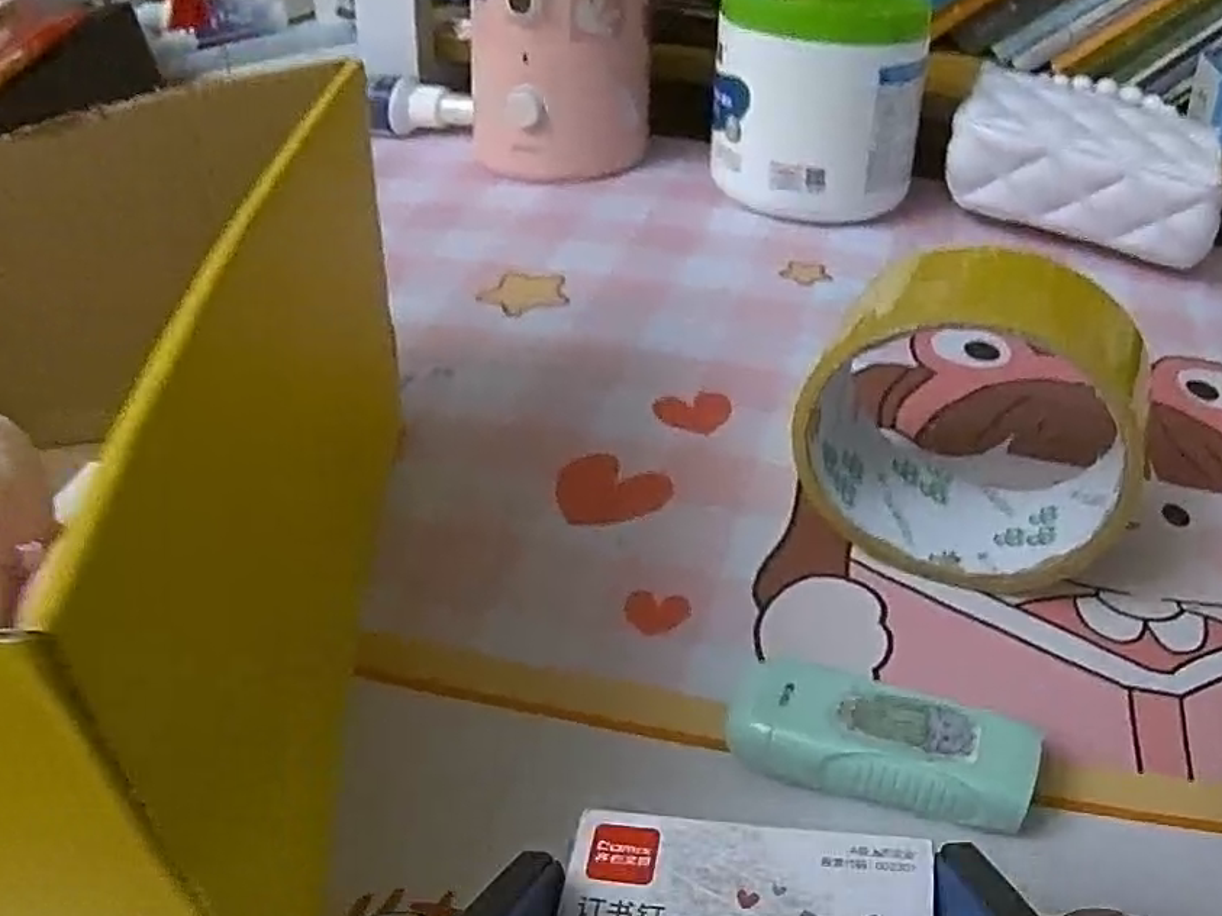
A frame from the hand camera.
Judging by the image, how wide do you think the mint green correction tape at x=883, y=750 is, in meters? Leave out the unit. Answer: 0.026
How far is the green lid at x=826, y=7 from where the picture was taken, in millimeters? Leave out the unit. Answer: 386
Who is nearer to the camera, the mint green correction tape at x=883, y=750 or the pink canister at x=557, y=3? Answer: mint green correction tape
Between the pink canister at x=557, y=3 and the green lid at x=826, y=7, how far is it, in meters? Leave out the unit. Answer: 0.118
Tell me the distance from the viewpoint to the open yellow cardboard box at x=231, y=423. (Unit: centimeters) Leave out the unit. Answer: 16.3
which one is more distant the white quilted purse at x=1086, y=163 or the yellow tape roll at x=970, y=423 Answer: white quilted purse
